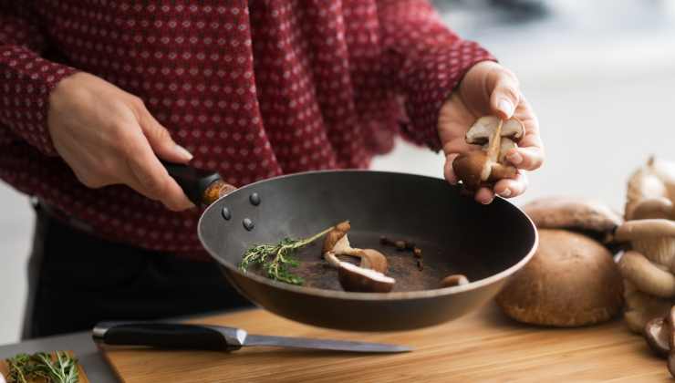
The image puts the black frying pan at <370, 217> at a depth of 34.3 inches.
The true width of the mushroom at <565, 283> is 3.7 inches.
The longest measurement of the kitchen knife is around 9.1 inches.
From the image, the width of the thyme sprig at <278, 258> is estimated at 1.1 inches.
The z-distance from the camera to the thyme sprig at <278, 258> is 31.5 inches.
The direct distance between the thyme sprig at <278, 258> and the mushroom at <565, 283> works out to 9.1 inches.
